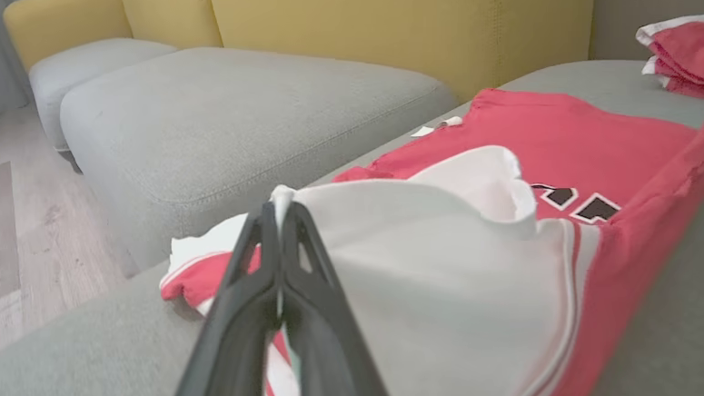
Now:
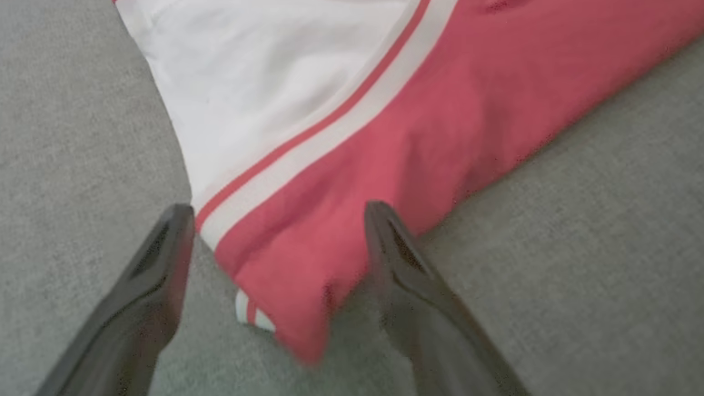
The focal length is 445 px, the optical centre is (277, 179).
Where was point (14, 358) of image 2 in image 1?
out of view
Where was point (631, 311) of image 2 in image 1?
out of view
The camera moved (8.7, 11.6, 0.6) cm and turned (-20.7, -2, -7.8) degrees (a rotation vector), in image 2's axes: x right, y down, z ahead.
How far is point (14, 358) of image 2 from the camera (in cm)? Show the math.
Match in image 1: out of view, so can't triangulate
Depth ≈ 12.6 cm
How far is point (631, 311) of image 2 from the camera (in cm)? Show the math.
Match in image 1: out of view, so can't triangulate
Depth ≈ 12.2 cm
